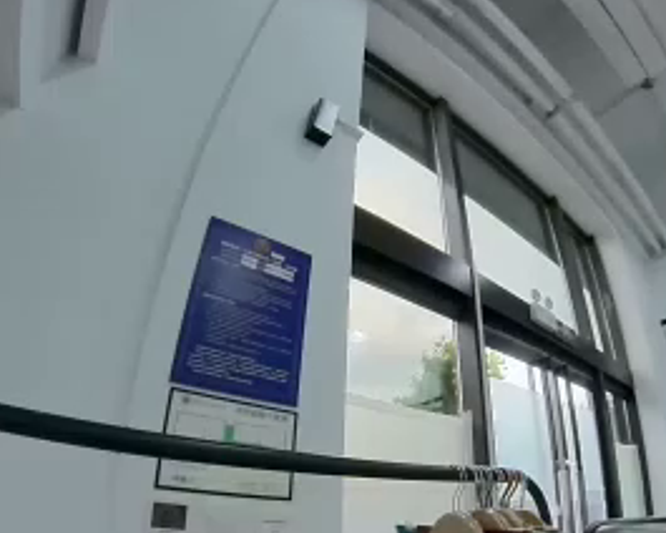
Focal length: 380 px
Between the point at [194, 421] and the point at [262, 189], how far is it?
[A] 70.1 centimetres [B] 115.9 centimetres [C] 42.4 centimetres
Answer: A
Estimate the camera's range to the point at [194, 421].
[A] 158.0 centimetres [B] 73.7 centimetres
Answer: B
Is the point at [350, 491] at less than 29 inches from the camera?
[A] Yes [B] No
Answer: B
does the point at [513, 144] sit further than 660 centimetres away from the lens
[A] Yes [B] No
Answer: B
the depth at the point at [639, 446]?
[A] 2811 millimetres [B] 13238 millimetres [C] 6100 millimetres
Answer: A
